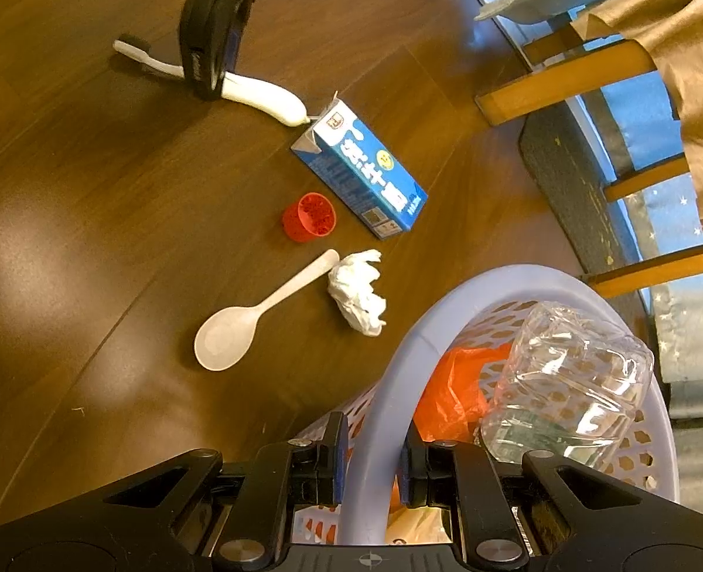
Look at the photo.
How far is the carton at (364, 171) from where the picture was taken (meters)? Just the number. 0.352
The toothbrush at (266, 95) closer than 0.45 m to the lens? yes
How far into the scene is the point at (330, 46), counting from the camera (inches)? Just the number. 16.4
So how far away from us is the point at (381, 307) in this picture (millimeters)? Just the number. 348
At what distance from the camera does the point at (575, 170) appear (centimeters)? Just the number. 80.6
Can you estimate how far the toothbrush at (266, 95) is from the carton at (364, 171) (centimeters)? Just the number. 10.4
